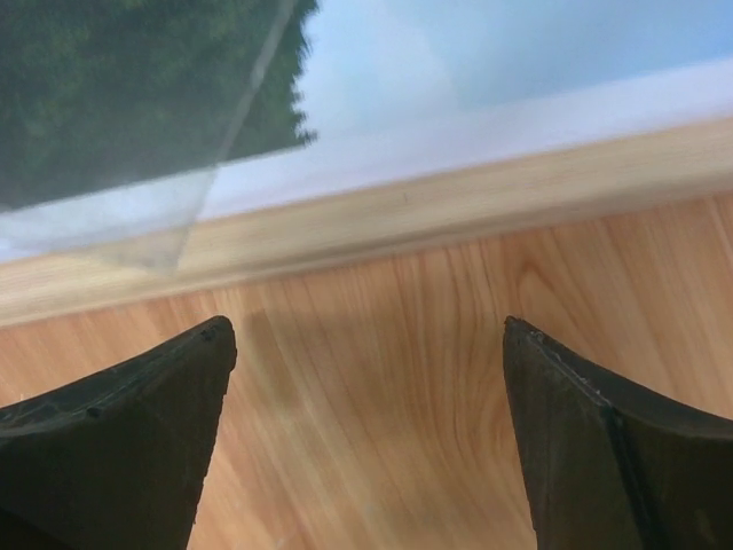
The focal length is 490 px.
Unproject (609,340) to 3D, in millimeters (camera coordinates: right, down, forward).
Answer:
(76, 20, 150)

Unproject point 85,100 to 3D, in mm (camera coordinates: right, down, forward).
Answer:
(-88, -55, 155)

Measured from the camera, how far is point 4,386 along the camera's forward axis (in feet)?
0.57

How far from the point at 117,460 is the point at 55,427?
0.02 m

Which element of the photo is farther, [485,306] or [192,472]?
[485,306]

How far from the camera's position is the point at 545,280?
0.15m

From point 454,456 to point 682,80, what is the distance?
13.2cm

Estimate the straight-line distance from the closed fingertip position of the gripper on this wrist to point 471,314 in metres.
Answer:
0.04

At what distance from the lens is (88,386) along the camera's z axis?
94mm

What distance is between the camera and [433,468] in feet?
0.53

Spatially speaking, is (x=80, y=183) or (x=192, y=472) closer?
(x=192, y=472)

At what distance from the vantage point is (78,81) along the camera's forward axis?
0.507 ft

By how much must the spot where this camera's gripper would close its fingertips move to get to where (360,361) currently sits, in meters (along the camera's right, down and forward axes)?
(-0.001, 0.011, 0.010)

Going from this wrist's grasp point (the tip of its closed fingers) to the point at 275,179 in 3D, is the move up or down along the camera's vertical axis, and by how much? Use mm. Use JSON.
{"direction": "up", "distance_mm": 46}

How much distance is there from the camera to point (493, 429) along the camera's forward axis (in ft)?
0.52

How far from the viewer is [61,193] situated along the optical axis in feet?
0.52

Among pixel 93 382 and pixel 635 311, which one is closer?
pixel 93 382

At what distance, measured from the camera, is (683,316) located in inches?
5.76

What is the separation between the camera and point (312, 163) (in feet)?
0.49

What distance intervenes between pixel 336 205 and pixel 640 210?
91 mm

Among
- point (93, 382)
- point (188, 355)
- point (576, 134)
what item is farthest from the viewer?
point (576, 134)

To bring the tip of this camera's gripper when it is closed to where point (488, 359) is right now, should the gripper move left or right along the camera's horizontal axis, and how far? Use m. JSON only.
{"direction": "right", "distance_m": 0.040}

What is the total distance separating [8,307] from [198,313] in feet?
0.18

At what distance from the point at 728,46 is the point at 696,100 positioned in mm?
16

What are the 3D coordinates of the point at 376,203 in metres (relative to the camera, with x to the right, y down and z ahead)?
(0.003, -0.020, 0.138)

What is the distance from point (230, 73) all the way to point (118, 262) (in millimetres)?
67

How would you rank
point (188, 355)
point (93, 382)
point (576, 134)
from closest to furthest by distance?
point (93, 382)
point (188, 355)
point (576, 134)
